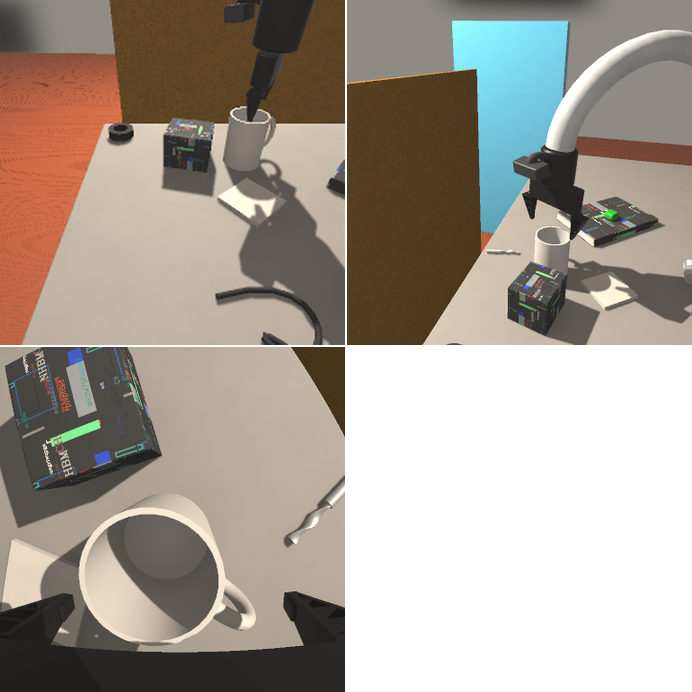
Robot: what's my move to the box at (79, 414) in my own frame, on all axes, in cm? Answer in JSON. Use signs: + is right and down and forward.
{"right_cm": -5.6, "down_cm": -9.0, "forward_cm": 4.0}
